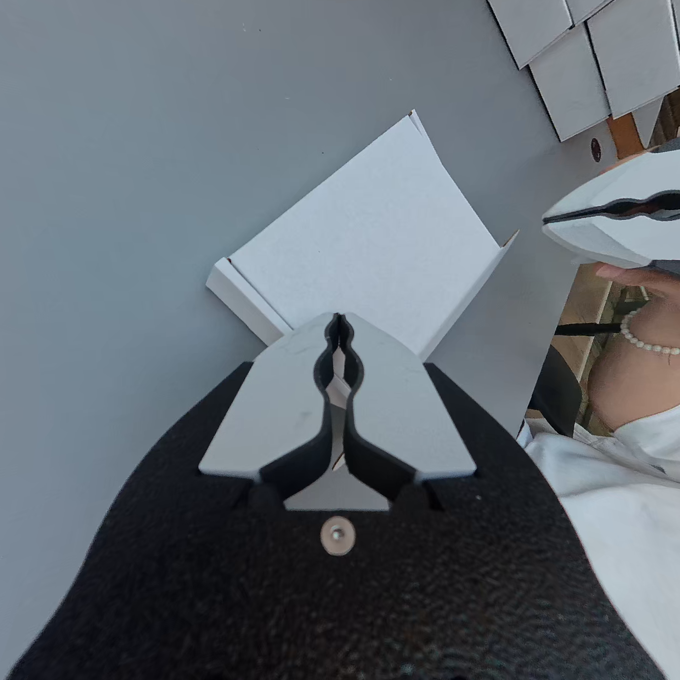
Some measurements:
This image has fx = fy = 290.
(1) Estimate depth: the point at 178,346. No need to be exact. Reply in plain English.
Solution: Measured from the camera, the point at 178,346 is 16 centimeters away.
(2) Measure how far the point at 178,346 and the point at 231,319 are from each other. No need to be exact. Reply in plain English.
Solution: The distance separating the point at 178,346 and the point at 231,319 is roughly 3 centimeters.
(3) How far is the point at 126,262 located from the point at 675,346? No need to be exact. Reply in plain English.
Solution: Measured in 3D, the distance from the point at 126,262 to the point at 675,346 is 43 centimeters.
